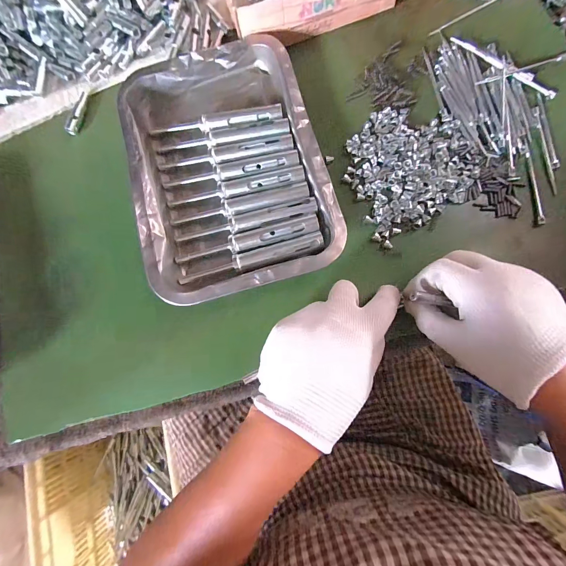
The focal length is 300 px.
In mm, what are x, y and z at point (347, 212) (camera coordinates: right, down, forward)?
(64, -70, 301)

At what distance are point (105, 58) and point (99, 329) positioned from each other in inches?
12.99

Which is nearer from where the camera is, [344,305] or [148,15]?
[344,305]

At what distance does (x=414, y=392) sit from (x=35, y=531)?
75.3cm

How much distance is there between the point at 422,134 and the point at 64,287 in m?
0.440

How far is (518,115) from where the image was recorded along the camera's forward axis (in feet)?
0.966

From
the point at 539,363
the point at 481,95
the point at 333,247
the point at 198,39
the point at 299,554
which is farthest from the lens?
the point at 198,39

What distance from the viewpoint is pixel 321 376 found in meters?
0.202

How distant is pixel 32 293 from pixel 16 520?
62.4cm

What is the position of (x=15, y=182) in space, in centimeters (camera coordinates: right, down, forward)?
(-31.1, -11.7, 34.9)

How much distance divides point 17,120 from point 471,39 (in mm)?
523

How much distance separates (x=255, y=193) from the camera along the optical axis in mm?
300

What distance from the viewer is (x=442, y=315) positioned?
23.0 cm

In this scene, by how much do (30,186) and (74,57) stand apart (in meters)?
0.167

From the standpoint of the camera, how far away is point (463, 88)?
0.307 meters

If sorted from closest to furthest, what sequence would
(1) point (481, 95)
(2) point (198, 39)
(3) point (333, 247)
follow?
1. (3) point (333, 247)
2. (1) point (481, 95)
3. (2) point (198, 39)

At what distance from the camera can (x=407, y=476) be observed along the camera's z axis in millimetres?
318

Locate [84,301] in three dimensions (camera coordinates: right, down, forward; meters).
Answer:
(-0.254, 0.024, 0.383)

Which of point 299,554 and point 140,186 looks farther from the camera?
point 140,186

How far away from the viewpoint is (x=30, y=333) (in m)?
0.334

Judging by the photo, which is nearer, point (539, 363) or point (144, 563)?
point (539, 363)

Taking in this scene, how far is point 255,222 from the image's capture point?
0.293 meters

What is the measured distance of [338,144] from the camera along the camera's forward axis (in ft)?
1.028
